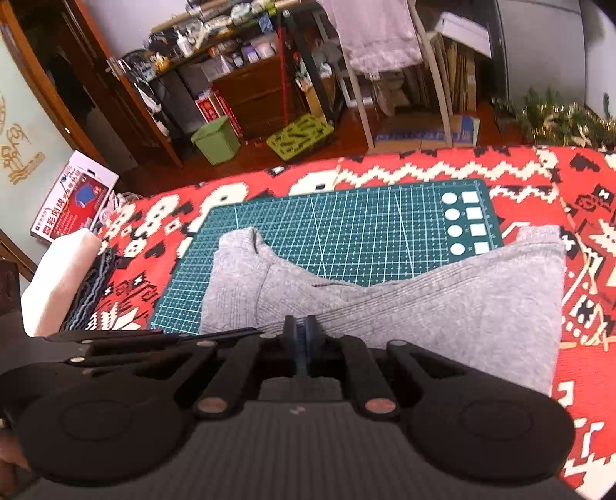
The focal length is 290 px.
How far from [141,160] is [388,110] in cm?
238.1

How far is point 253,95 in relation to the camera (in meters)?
1.509

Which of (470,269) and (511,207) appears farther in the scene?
(511,207)

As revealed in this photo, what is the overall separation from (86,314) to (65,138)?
1642 millimetres

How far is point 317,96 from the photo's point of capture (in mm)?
1390

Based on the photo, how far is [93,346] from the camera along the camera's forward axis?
4.91 inches

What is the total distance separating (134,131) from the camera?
7.117 feet

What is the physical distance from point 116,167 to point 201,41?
2.055 m

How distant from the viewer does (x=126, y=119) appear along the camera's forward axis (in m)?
2.081

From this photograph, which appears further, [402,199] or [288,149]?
[288,149]

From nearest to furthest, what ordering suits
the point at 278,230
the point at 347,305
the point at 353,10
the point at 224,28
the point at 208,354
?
the point at 208,354
the point at 347,305
the point at 278,230
the point at 353,10
the point at 224,28

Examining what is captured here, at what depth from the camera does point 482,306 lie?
0.421ft

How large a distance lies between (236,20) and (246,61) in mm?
279

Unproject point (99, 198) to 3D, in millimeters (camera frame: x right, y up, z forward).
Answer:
(-1108, 299, 1314)

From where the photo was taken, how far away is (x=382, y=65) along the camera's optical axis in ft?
2.568

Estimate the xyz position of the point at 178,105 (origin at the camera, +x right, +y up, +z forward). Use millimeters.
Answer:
(-1008, 1237, 2049)

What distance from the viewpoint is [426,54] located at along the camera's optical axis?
0.732 meters

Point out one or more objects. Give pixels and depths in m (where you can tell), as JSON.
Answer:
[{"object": "green cutting mat", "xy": [366, 219], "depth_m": 0.236}, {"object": "red patterned blanket", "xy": [578, 185]}]
